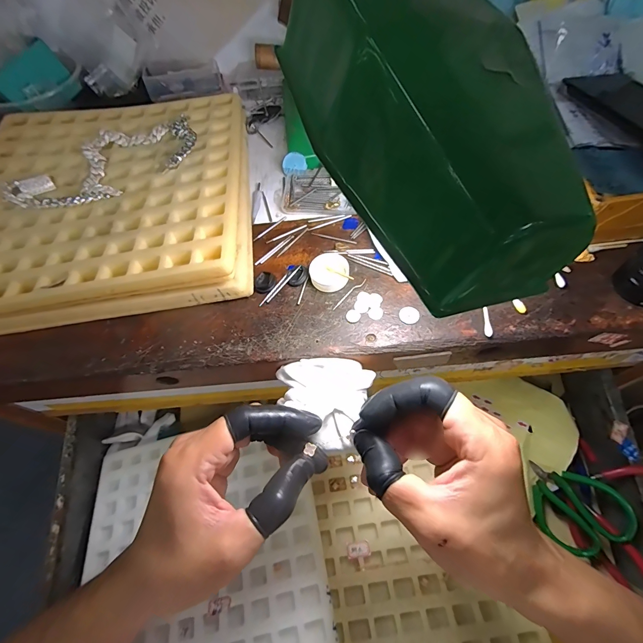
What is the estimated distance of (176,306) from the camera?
0.920 feet

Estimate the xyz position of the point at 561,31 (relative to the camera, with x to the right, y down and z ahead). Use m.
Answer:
(0.235, -0.283, 0.328)

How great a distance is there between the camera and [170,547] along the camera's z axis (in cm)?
18.1

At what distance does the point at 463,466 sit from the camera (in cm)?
18.4

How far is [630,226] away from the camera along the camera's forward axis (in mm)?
260

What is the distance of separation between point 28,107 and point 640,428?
76.0 cm

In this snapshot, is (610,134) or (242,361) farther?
(610,134)

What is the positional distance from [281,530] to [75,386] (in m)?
0.244

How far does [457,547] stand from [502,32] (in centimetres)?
22.8

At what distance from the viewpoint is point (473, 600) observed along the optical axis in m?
0.319

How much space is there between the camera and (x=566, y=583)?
7.27 inches

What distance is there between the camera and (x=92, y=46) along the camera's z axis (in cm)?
41.5

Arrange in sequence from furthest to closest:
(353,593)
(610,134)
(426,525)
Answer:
1. (353,593)
2. (610,134)
3. (426,525)

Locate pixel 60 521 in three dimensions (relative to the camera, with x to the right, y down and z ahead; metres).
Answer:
(-0.299, 0.229, 0.385)

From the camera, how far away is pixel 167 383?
0.281 metres

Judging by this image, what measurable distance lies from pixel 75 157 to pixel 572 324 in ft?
1.574

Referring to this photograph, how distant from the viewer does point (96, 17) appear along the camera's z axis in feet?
1.291

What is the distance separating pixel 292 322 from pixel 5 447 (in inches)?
66.34

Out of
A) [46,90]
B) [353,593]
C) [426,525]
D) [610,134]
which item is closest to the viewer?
[426,525]

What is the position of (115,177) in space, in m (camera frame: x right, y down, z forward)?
(-0.201, -0.140, 0.328)

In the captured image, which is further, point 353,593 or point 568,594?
point 353,593

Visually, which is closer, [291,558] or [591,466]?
[291,558]

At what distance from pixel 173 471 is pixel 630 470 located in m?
0.452
